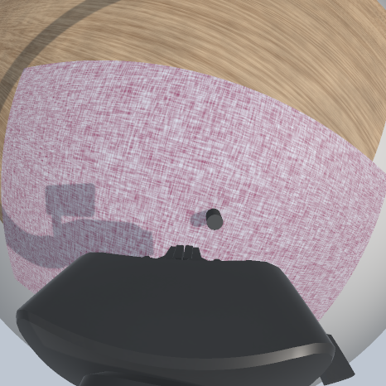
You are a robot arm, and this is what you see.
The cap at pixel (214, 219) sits 5.3 cm from the gripper's fingertips.
